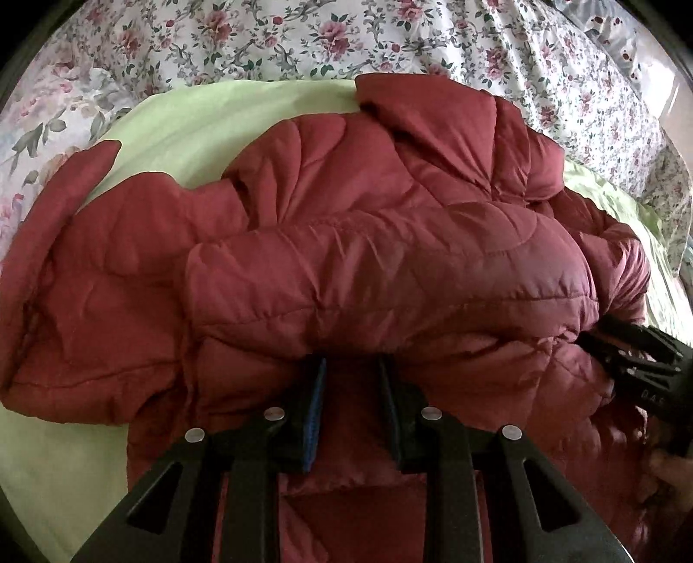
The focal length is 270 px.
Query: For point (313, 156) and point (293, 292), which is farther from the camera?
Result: Point (313, 156)
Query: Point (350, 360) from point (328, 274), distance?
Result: About 0.038 m
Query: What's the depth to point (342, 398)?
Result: About 0.102 m
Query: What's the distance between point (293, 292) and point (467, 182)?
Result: About 0.175 m
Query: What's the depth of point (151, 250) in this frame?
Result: About 0.105 m
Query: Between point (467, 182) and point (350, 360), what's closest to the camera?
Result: Point (350, 360)
